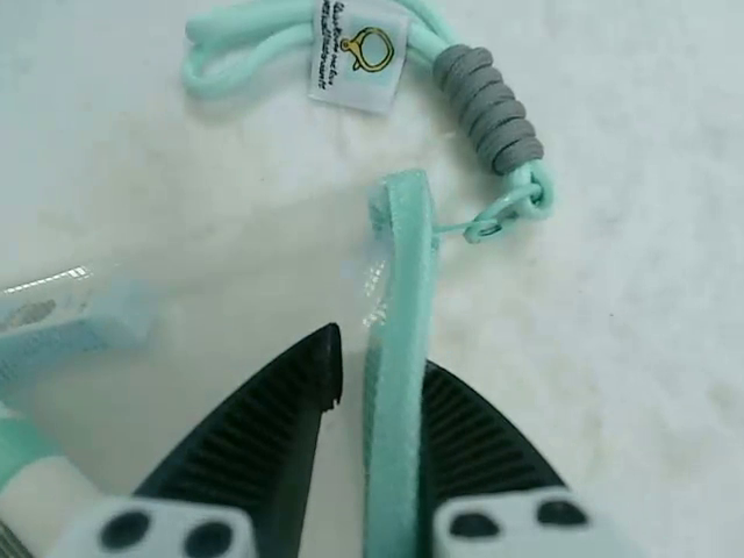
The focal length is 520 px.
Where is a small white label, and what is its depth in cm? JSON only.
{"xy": [360, 35], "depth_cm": 16.5}
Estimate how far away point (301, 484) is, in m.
0.104
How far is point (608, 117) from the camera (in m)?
0.157
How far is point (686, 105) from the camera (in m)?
0.154
